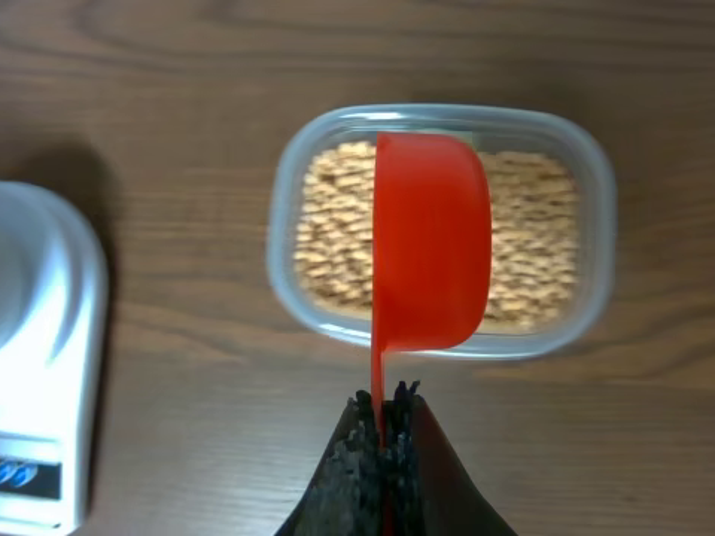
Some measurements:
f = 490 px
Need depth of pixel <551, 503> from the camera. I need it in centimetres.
27.0 centimetres
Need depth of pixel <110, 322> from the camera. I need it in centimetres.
33.0 centimetres
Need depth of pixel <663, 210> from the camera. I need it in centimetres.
28.0 centimetres
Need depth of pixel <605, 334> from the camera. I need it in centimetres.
27.7 centimetres
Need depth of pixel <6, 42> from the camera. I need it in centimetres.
37.4 centimetres
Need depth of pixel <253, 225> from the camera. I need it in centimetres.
32.2 centimetres
